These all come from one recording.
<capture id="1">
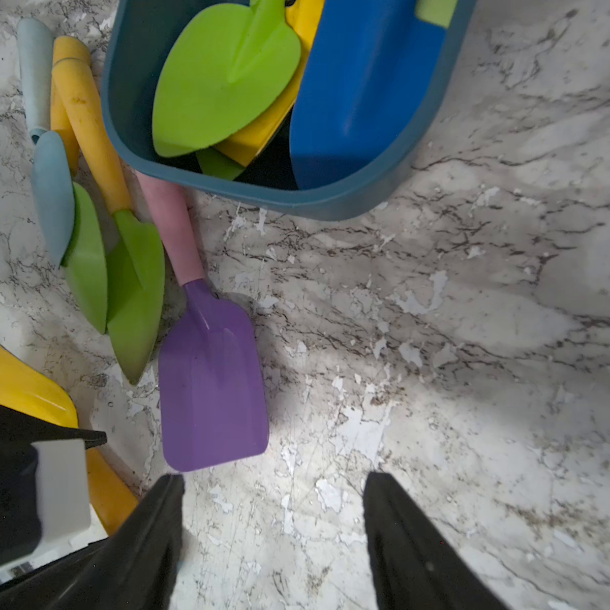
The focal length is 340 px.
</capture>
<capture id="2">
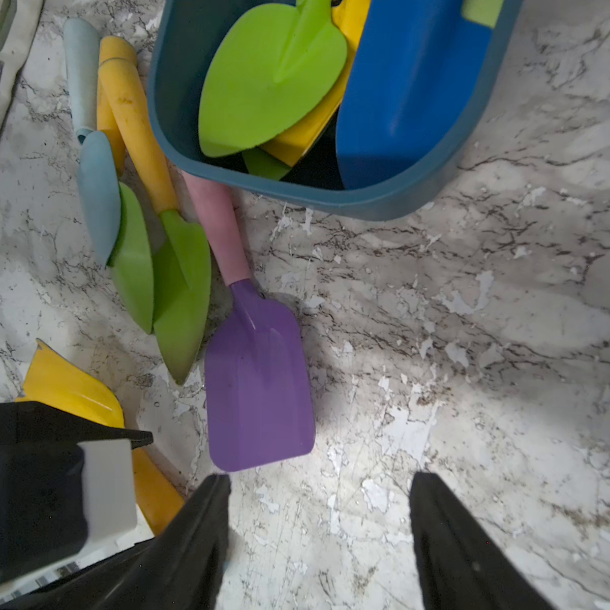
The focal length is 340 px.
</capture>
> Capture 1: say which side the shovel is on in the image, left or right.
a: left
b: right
a
